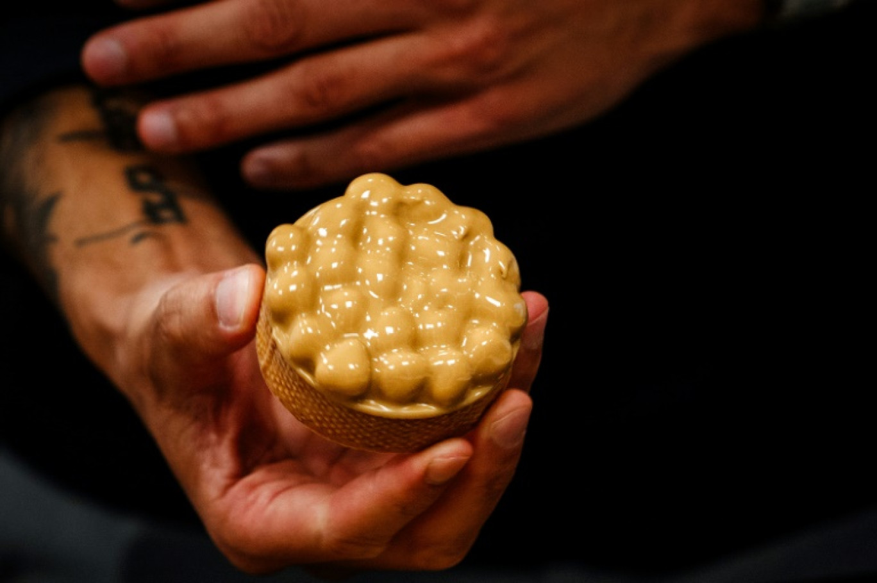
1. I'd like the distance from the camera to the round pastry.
From the viewpoint of this photo, the round pastry is 344 millimeters away.
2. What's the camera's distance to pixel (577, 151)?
The image puts pixel (577, 151) at a depth of 512 millimeters.
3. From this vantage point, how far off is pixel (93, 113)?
Seen from the camera, pixel (93, 113) lies at a depth of 516 millimeters.
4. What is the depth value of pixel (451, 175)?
The distance from the camera to pixel (451, 175) comes out to 506 millimeters.
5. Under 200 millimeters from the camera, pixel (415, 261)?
no
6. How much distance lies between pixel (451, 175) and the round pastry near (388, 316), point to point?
Straight-line distance, pixel (451, 175) to the round pastry near (388, 316): 171 millimeters.
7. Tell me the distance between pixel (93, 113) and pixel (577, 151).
Between pixel (93, 113) and pixel (577, 151), the distance is 204 millimeters.
